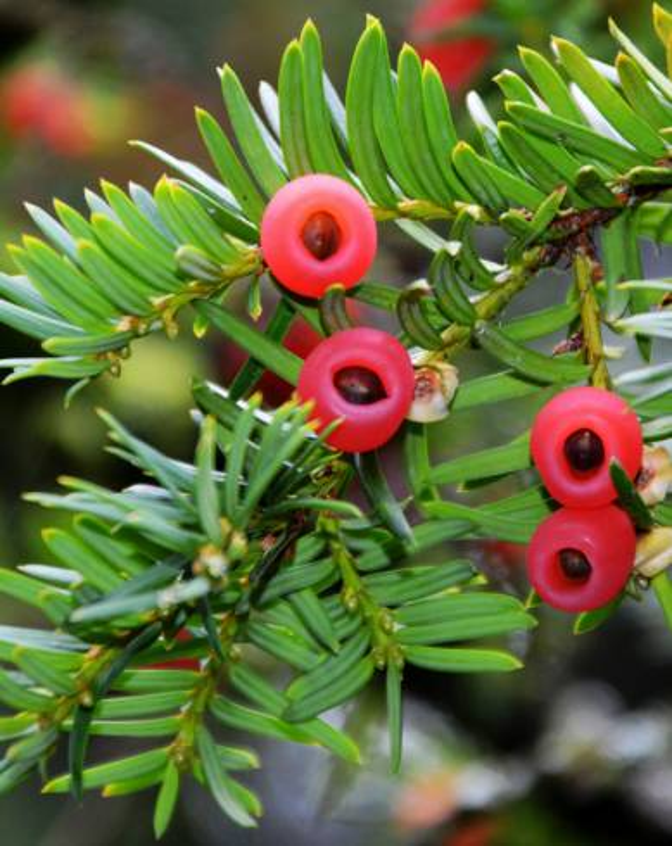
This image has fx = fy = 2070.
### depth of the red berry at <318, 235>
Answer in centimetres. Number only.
17.4

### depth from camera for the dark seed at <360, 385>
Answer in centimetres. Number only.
17.1

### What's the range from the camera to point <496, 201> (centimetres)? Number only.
18.3

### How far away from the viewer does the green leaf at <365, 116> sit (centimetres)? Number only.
18.2

